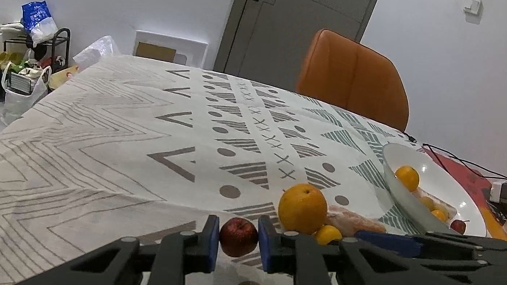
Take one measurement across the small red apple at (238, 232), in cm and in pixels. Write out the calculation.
Actual span ≈ 2.1 cm
Edge pixels: (238, 217), (238, 257)
Apparent span = 257 - 217 = 40 px
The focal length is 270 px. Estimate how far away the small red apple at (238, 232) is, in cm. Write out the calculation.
Depth = focal length * actual span / apparent span = 270 * 2.1 / 40 = 14.2 cm
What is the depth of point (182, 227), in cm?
18.5
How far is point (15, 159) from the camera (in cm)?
17.0
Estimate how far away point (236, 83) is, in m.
0.475
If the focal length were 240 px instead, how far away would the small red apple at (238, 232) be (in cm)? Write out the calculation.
Depth = focal length * actual span / apparent span = 240 * 2.1 / 40 = 12.6 cm
